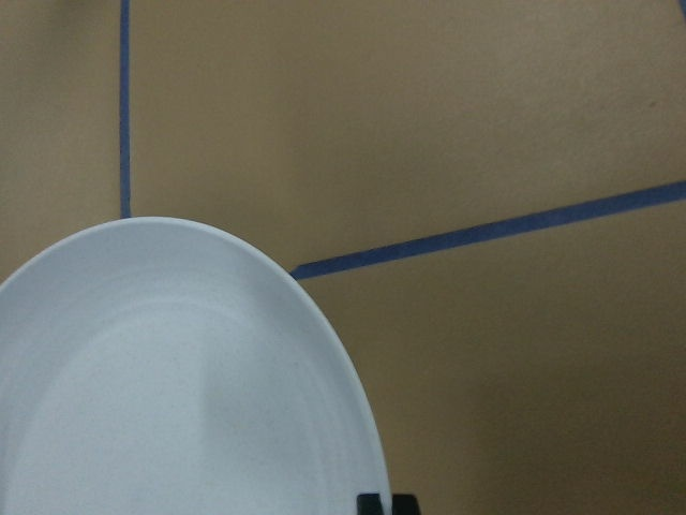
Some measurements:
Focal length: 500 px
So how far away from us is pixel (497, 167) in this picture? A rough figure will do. The camera is 29 cm from pixel (497, 167).
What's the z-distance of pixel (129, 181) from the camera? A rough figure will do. About 40 cm from the camera.
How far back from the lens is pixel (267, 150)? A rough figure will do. Around 35 cm.
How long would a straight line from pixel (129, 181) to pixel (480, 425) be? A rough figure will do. About 32 cm.
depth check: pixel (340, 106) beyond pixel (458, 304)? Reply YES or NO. YES
